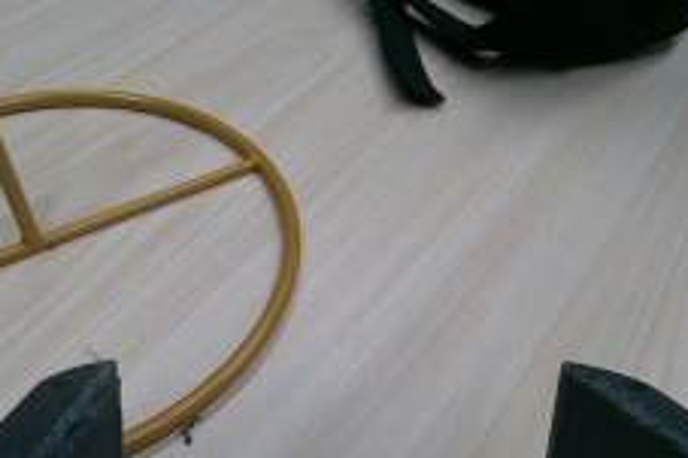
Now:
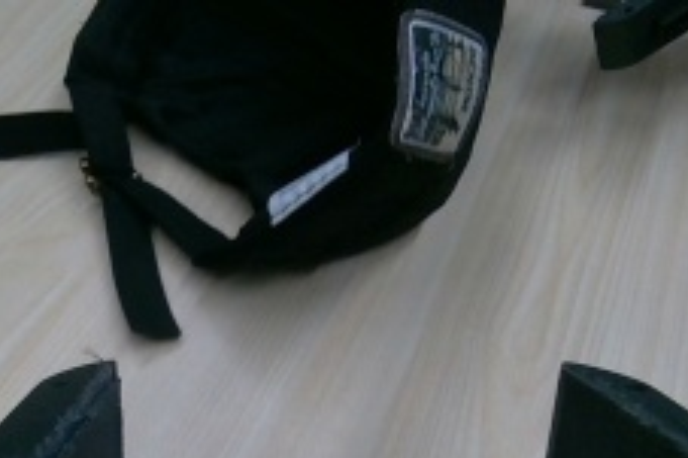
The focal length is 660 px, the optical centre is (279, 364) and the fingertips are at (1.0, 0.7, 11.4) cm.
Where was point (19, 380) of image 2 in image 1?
[298, 122]
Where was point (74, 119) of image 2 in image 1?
out of view
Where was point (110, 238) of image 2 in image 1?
[379, 27]
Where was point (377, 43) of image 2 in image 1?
out of view
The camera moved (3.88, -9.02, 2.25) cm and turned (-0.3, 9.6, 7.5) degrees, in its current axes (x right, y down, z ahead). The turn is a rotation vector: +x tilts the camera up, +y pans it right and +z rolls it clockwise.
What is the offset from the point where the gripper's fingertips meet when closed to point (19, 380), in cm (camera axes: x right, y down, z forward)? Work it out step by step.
Same point in image 1: (298, 122)
Lens distortion: small
Corrected for the turn = (298, 122) rotated by (0.3, -9.6, -7.5) degrees = (154, 122)
Disparity in y = 122 − 380 = -258 px
Pixels from centre = 122 − 364 = -242 px
Depth = (focal length × move down − pixels from centre × move ahead) / disparity = (660 × (-9.02) − (-242) × 2.25) / (-258) = (-5953.2 − (-544.5)) / (-258) = -5408.7 / (-258) = 21.0 cm
Right of the camera = (x − centre x) × depth / focal length = (19 − 279) × 21.0 / 660 = -8.3 cm
Down from the camera = (y − centre y) × depth / focal length = (380 − 364) × 21.0 / 660 = 0.5 cm
From the fingertips = (right, down, depth) − fingertips = (-8.3, 0.5, 21.0) − (1.0, 0.7, 11.4) = (-9.3, -0.2, 9.6) cm
Between the fingers? no
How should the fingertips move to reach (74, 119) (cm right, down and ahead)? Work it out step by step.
Same point in image 1: out of view, so can't triangulate
Depth by eye ≈ 27.2 cm
Right of the camera = (x − centre x) × depth / focal length = (74 − 279) × 27.2 / 660 = -8.4 cm
Down from the camera = (y − centre y) × depth / focal length = (119 − 364) × 27.2 / 660 = -10.1 cm
From the fingertips = (right, down, depth) − fingertips = (-8.4, -10.1, 27.2) − (1.0, 0.7, 11.4) = (-9.4, -10.8, 15.8) cm
Between the fingers? no
